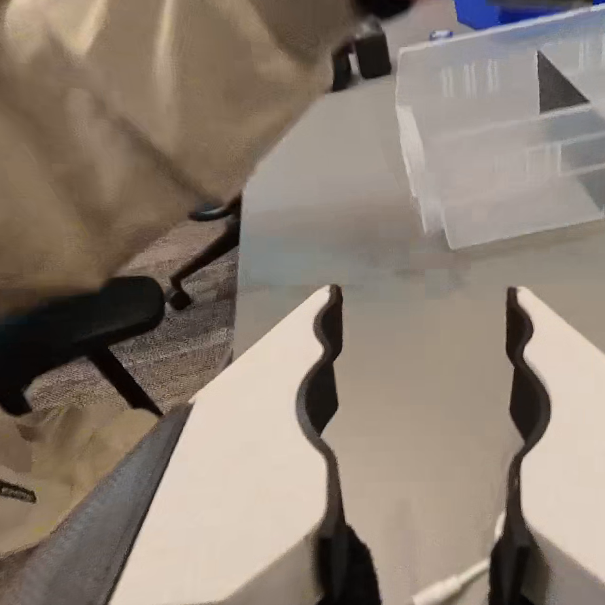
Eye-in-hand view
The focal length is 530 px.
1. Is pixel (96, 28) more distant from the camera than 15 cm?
Yes.
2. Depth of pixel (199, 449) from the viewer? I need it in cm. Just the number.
8.8
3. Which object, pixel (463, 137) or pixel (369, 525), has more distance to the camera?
pixel (463, 137)
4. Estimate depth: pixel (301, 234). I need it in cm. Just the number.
51.7
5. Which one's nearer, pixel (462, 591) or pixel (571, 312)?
pixel (462, 591)
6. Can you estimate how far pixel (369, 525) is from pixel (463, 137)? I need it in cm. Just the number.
25.7
